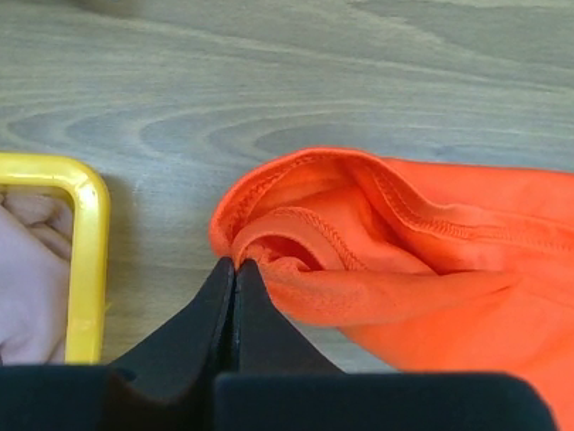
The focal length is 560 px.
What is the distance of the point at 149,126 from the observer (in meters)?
0.27

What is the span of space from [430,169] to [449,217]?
0.085 ft

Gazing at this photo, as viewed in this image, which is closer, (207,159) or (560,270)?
(207,159)

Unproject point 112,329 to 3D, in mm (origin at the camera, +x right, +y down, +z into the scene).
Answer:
(-85, 55, 266)

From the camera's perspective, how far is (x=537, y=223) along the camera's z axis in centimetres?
29.7

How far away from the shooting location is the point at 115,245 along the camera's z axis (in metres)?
0.27

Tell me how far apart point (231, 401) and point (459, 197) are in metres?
0.27

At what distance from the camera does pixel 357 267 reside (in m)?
0.27

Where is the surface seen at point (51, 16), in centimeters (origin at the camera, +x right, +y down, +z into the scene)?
(-11.5, -9.7, 26.1)

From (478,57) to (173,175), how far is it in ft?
0.56

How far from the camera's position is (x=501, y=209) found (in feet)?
0.96

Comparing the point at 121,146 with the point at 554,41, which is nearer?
the point at 121,146

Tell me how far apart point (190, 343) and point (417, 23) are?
25.0 cm

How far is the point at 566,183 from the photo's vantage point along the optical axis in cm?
29.9

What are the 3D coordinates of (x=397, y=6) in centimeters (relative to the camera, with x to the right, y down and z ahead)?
(5.8, -10.9, 28.9)

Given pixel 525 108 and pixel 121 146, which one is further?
pixel 525 108

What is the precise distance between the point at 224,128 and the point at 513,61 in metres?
0.16

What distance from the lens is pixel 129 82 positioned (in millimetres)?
267

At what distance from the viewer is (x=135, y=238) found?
268 millimetres

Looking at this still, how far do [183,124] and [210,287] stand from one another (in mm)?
166

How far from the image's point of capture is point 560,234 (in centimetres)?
30.1
